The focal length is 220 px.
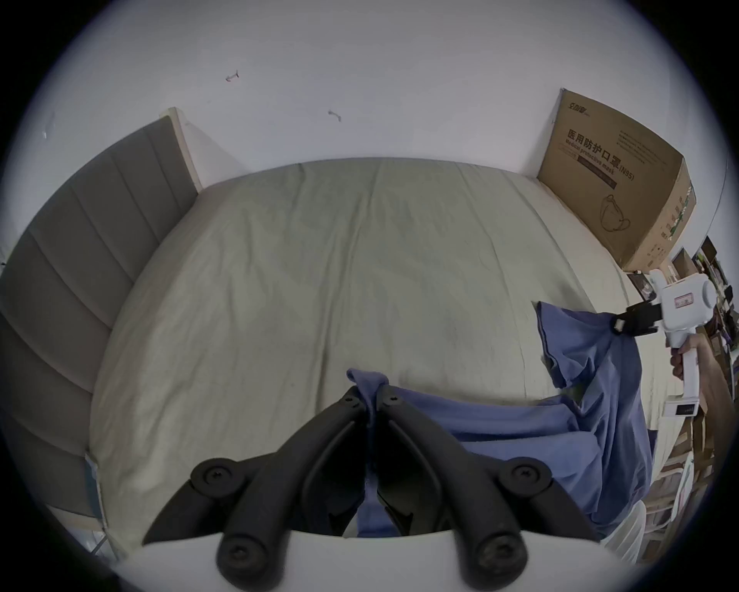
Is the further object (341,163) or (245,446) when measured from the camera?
(341,163)

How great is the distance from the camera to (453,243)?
38.7 centimetres

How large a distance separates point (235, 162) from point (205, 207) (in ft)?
0.784

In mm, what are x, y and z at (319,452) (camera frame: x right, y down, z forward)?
(-17, 51, 59)

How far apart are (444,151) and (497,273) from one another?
2.000 ft

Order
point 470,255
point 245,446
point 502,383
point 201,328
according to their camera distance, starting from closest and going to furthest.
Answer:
point 245,446 → point 502,383 → point 201,328 → point 470,255

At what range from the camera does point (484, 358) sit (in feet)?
0.834

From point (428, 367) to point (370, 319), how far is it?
99mm

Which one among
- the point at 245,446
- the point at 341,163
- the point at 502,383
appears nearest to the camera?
the point at 245,446

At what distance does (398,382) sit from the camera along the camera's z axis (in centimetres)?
24.0

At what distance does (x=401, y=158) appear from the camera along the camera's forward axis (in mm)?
682

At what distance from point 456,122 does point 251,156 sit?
2.466 ft

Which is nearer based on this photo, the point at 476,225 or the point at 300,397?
the point at 300,397

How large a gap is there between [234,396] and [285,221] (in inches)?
14.10

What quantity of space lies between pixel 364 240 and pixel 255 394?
0.303m

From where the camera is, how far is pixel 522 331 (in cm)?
27.5

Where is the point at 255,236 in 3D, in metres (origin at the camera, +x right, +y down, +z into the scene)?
(-0.237, -0.125, 0.404)

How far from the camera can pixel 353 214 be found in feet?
1.442

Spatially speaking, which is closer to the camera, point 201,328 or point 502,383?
point 502,383

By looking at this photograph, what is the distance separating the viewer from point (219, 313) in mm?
293

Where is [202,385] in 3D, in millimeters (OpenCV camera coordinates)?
(-227, 120, 225)

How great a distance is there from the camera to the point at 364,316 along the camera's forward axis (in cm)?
29.4

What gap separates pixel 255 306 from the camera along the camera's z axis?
0.302 metres
